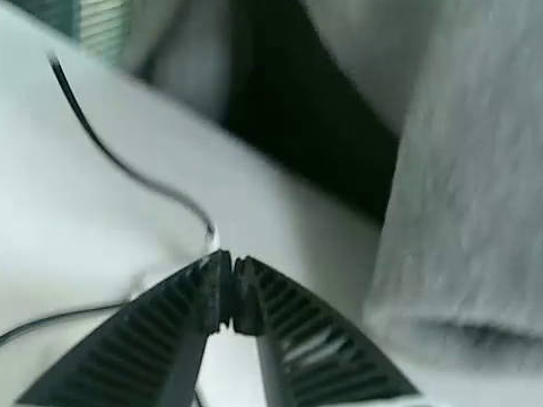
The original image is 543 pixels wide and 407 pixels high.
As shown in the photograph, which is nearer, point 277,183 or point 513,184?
point 513,184

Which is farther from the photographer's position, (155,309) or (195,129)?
(195,129)

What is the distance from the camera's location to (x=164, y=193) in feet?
1.20

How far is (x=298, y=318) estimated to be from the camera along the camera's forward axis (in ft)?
0.36

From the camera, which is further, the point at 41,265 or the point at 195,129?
the point at 195,129

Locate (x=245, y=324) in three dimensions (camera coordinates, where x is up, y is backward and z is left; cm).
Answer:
(-2.8, -12.2, 0.6)

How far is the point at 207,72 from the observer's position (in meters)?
0.43

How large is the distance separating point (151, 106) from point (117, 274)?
174mm

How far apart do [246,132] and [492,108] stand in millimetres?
253

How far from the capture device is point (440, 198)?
0.24 meters

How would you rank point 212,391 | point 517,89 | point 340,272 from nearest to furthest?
point 517,89
point 212,391
point 340,272

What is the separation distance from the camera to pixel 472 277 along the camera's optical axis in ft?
0.80

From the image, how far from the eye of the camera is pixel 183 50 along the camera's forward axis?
0.42m

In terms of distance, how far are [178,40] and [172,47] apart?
0.033 ft

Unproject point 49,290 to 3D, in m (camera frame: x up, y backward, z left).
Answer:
(-0.049, -0.285, 0.125)

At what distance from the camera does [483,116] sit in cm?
23.2

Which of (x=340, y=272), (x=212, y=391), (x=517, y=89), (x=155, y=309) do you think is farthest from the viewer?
(x=340, y=272)

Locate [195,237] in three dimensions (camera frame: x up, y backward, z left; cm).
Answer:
(-2.3, -34.4, 5.1)

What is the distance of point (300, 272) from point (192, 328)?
0.801 feet

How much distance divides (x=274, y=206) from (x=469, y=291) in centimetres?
16.9

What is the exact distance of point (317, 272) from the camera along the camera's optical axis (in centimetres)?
35.2

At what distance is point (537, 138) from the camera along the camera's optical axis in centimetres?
22.5

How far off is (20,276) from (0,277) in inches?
0.41
